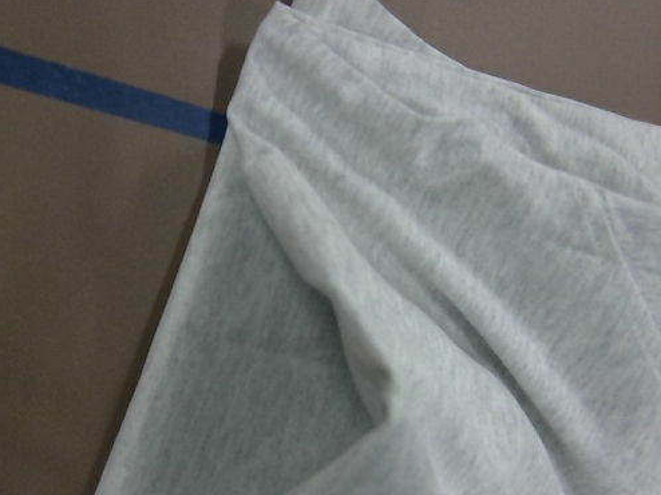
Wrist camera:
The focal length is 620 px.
Give me the depth of the point at <600, 460>.
[A] 22.7 cm
[B] 142.0 cm
[C] 77.0 cm
[D] 41.8 cm
[A] 22.7 cm
What's the camera's distance to the point at <177, 257>?
[A] 57.6 cm
[B] 31.9 cm
[C] 17.7 cm
[D] 103.9 cm
[C] 17.7 cm
what depth is the point at <197, 161> at
[A] 18.3 cm
[B] 37.9 cm
[A] 18.3 cm
Which is further off, the point at <300, 217> or the point at <3, 274>?
[A] the point at <300, 217>
[B] the point at <3, 274>
[A] the point at <300, 217>
Which is the more distant of the point at <197, 446> and the point at <550, 431>?
[A] the point at <197, 446>
[B] the point at <550, 431>
[B] the point at <550, 431>
What's the as-the-crow-flies distance from the point at <197, 446> to the point at <550, 431>?
[A] 12.5 cm
[B] 20.3 cm
[A] 12.5 cm
What's the straight distance from the point at <197, 161> over to the point at <600, 460>?
[A] 35.8 cm
[B] 25.1 cm
[C] 17.6 cm
[D] 51.0 cm
[C] 17.6 cm
How far are the point at <3, 274> and the point at <300, 217> from each other?
[A] 8.3 cm
[B] 12.0 cm
[A] 8.3 cm
